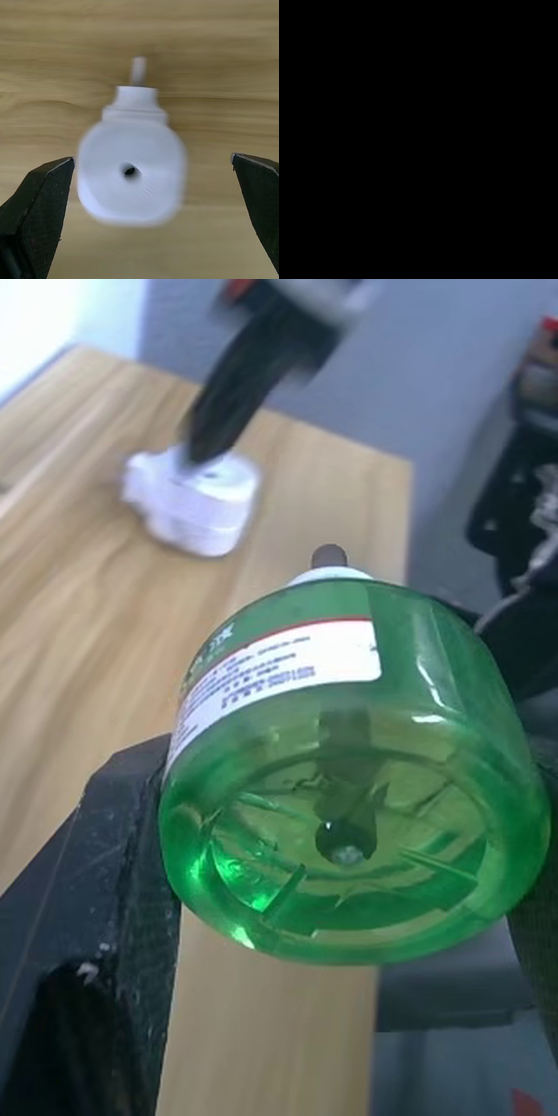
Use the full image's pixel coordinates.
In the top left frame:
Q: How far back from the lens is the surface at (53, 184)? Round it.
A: 8 cm from the camera.
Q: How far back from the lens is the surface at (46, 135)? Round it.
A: 17 cm from the camera.
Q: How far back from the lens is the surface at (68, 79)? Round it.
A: 16 cm from the camera.
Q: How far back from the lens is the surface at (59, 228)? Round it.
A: 8 cm from the camera.
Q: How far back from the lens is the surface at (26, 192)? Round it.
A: 7 cm from the camera.
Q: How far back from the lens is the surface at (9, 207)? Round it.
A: 6 cm from the camera.
